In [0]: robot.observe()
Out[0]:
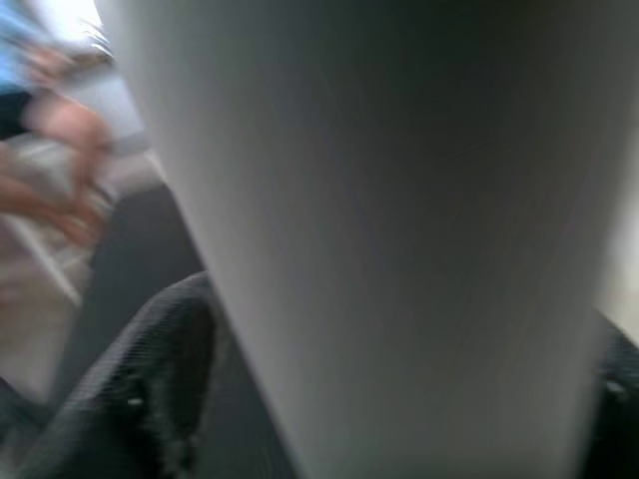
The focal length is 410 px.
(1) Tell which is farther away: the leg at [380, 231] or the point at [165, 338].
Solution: the point at [165, 338]
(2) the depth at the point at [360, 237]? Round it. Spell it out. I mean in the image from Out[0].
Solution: two inches
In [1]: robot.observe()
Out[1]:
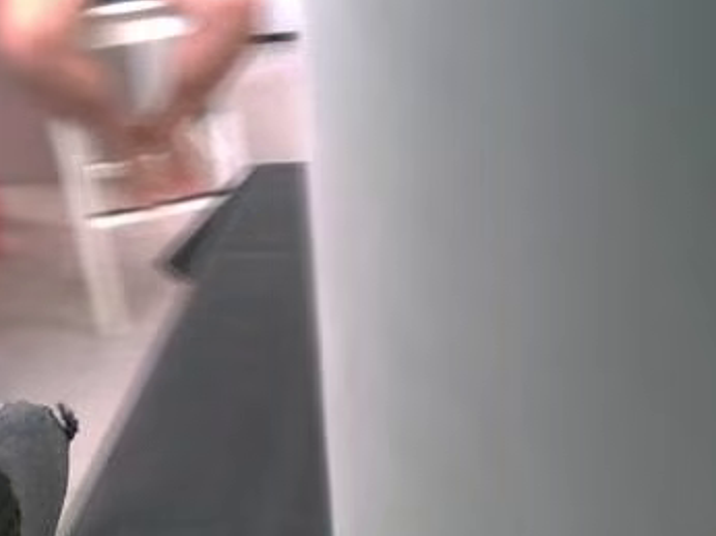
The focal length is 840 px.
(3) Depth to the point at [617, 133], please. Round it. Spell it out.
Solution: three inches
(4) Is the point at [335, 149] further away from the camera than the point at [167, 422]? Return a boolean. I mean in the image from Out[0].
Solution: false
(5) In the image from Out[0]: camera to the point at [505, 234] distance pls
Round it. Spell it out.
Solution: two inches
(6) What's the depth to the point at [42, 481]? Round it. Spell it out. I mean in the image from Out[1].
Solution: three inches
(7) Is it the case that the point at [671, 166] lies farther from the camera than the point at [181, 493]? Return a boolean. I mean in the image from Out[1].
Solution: false
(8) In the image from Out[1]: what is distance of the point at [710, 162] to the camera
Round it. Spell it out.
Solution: three inches
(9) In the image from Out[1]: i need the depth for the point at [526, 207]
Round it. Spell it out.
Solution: three inches
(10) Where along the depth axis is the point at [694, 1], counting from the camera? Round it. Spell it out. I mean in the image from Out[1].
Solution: three inches
